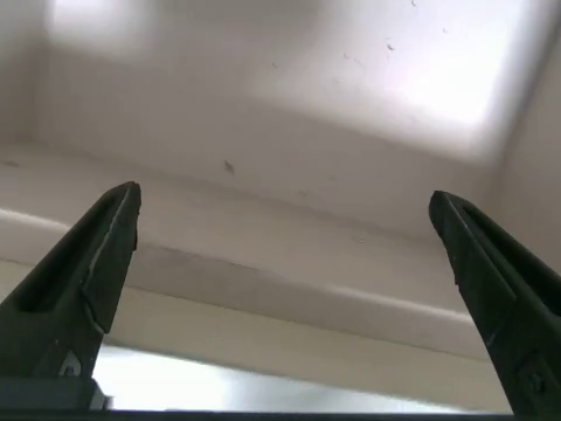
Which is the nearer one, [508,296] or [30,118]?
[508,296]

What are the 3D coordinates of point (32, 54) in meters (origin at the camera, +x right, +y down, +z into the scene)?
(-0.151, -0.095, 0.223)

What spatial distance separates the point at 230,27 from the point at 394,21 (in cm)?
10.7

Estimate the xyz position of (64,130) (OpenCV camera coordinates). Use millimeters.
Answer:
(-145, -54, 249)

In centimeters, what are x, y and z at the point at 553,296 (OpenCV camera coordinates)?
(6.2, 1.9, 9.0)

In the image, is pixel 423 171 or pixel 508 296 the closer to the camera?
pixel 508 296

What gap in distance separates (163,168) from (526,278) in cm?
22.4

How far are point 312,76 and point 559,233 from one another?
0.172 m

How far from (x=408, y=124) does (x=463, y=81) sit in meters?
0.046

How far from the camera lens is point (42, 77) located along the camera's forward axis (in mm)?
236

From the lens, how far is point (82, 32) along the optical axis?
23.1 cm

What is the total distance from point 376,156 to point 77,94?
0.208 m

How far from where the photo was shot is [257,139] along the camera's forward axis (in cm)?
26.6

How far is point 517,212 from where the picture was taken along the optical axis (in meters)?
0.252

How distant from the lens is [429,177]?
286 millimetres

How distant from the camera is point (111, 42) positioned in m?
0.236

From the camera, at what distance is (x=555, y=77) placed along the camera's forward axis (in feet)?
0.816

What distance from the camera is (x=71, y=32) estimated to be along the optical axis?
231 millimetres

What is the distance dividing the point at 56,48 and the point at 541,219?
1.030ft

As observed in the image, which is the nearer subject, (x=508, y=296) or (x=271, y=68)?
(x=508, y=296)

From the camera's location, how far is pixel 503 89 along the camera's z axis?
0.272m
